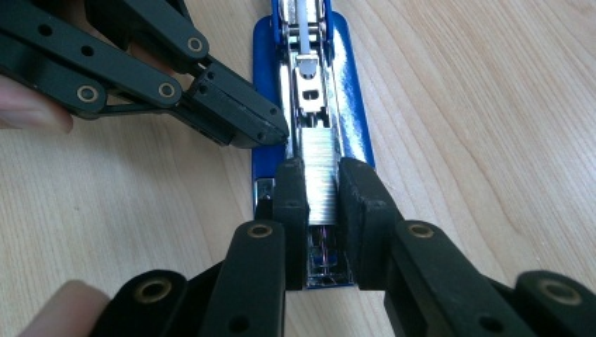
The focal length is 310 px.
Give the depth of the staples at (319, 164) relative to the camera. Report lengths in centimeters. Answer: It's about 9.7 cm away.
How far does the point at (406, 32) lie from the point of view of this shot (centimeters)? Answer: I'd say 16.4 cm.
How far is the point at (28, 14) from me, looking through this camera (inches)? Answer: Roughly 3.2 in.
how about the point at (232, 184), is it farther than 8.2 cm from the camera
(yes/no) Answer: Yes
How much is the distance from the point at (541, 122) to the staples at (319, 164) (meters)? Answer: 0.131 m
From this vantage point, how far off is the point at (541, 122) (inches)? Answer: Looks like 6.0 in.
